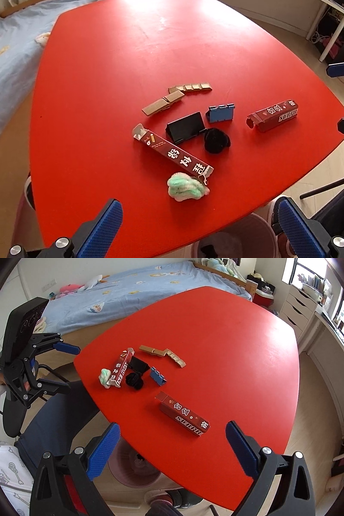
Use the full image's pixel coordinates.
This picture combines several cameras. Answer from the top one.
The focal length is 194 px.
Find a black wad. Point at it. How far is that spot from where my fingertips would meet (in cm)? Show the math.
Where the fingertips would meet: at (200, 199), depth ≈ 13.1 cm
Black wad: at (215, 140), depth ≈ 20.1 cm
Forward = object depth − fingertip depth = 20.1 − 13.1 = 7.0 cm
Right of the fingertips ≈ 1.6 cm
Down from the fingertips ≈ -4.3 cm
Straight-line distance = √(forward² + right² + down²) = √(7.0² + 1.6² + (-4.3)²) = 8.4 cm
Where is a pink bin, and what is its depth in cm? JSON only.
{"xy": [235, 256], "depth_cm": 55.2}
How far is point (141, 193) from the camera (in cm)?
17.8
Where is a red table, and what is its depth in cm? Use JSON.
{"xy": [123, 39], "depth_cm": 31.5}
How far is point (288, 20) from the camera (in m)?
1.609
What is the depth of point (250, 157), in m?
0.217
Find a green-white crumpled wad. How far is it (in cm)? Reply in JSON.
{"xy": [187, 190], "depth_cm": 16.8}
